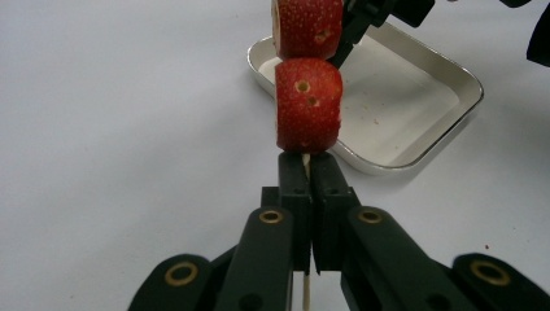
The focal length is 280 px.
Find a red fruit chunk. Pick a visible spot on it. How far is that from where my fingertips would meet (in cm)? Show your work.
Where the fingertips would meet: at (299, 174), depth ≈ 11.4 cm
Red fruit chunk: at (308, 79), depth ≈ 8.5 cm
Forward = object depth - fingertip depth = 8.5 - 11.4 = -2.9 cm
Right of the fingertips ≈ 0.0 cm
Down from the fingertips ≈ -3.1 cm
Straight-line distance = √(forward² + right² + down²) = √((-2.9)² + 0.0² + (-3.1)²) = 4.2 cm
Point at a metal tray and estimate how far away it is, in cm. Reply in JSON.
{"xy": [413, 93], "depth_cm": 23.3}
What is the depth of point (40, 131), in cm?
17.8
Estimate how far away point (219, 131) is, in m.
0.192
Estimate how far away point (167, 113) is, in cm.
19.8
